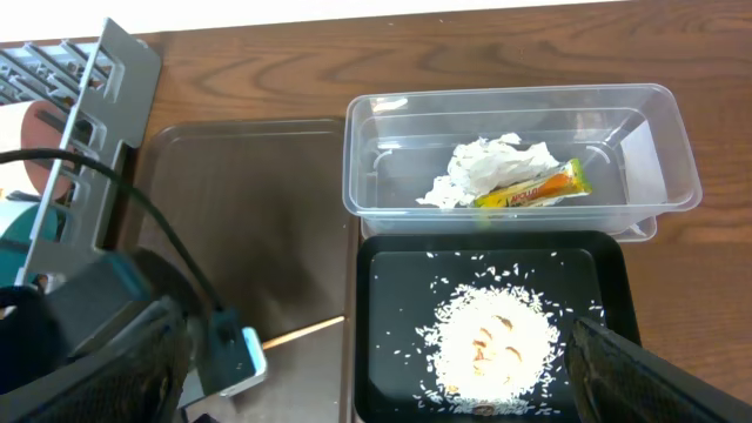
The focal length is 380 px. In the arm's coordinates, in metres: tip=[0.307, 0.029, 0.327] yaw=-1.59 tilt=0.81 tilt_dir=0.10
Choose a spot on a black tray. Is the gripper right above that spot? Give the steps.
Black tray: at (388, 293)
Spot straight below the gripper: (412, 357)
Error right in the image ≈ -0.024 m
Error up in the image ≈ 0.067 m
Image right, in the arm's axes = (cos(yaw), sin(yaw)) = (cos(-1.59), sin(-1.59)) = (-0.019, -1.000)
Image up, in the arm's axes = (-sin(yaw), cos(yaw)) = (1.000, -0.019)
Move = error right × image right + error up × image up = -0.024 × (-0.019, -1.000) + 0.067 × (1.000, -0.019) = (0.067, 0.023) m
New position = tip + move = (0.307, 0.029) + (0.067, 0.023) = (0.374, 0.052) m
Distance to move = √(0.067² + 0.023²) = 0.071 m
Lined up (within 0.02 m)? 0.071 ≥ 0.02, so no
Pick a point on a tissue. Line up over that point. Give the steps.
Tissue: at (494, 165)
Spot straight below the gripper: (412, 357)
Error right in the image ≈ 0.101 m
Error up in the image ≈ 0.207 m
Image right, in the arm's axes = (cos(yaw), sin(yaw)) = (cos(-1.59), sin(-1.59)) = (-0.019, -1.000)
Image up, in the arm's axes = (-sin(yaw), cos(yaw)) = (1.000, -0.019)
Move = error right × image right + error up × image up = 0.101 × (-0.019, -1.000) + 0.207 × (1.000, -0.019) = (0.205, -0.105) m
New position = tip + move = (0.307, 0.029) + (0.205, -0.105) = (0.512, -0.076) m
Distance to move = √(0.205² + (-0.105)²) = 0.230 m
Lined up before the move (within 0.02 m)? 0.230 ≥ 0.02, so no
